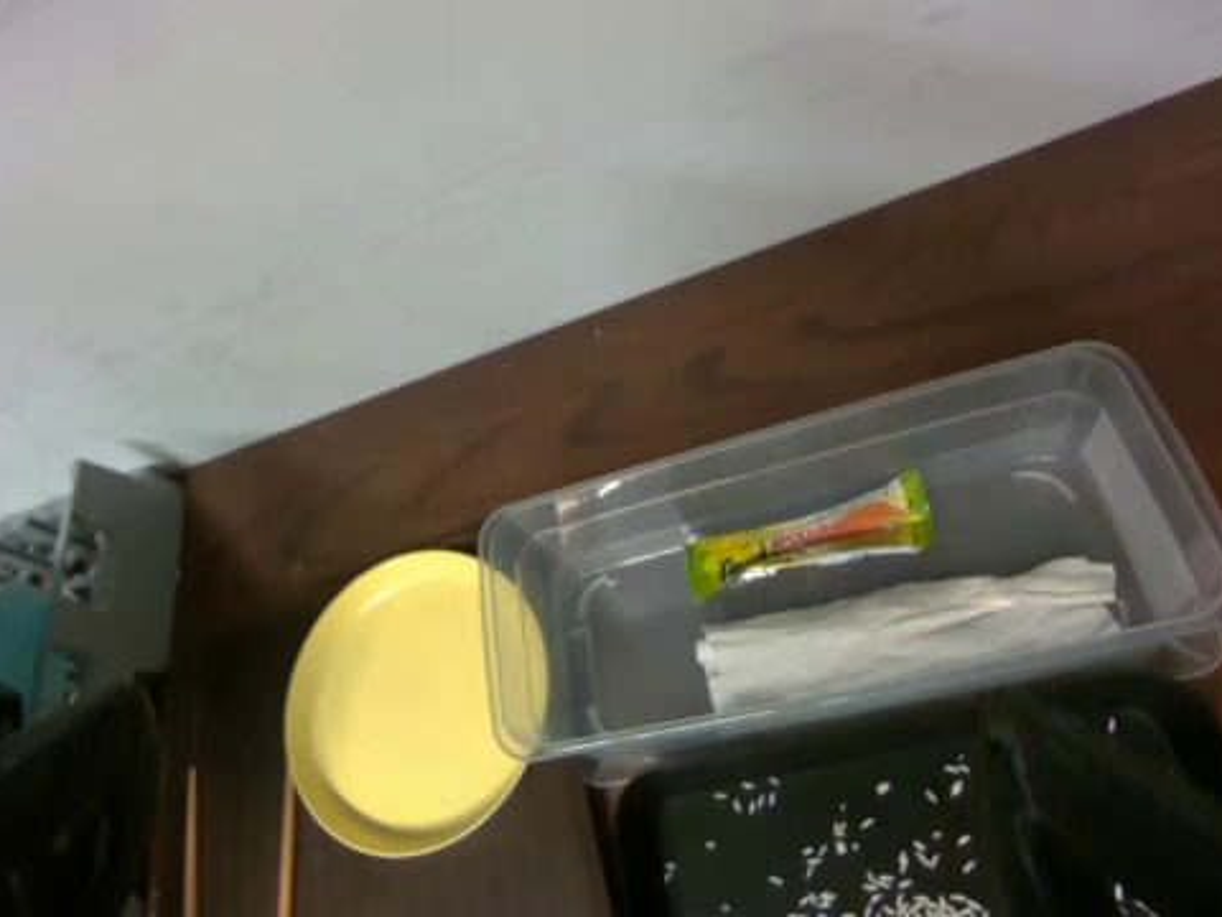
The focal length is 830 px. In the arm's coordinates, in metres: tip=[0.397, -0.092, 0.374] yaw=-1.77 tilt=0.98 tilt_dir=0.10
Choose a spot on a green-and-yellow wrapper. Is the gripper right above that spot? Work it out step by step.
Green-and-yellow wrapper: at (877, 523)
Spot straight below the gripper: (864, 865)
Error right in the image: about 0.034 m
Error up in the image: about 0.165 m
Image right, in the arm's axes = (cos(yaw), sin(yaw)) = (cos(-1.77), sin(-1.77)) = (-0.198, -0.980)
Image up, in the arm's axes = (-sin(yaw), cos(yaw)) = (0.980, -0.198)
Move = error right * image right + error up * image up = 0.034 * (-0.198, -0.980) + 0.165 * (0.980, -0.198) = (0.155, -0.066) m
Goal = tip + move = (0.397, -0.092) + (0.155, -0.066) = (0.552, -0.158) m
Length of the move = sqrt(0.155^2 + (-0.066)^2) = 0.168 m
Lined up (within 0.02 m)? 0.168 >= 0.02, so no
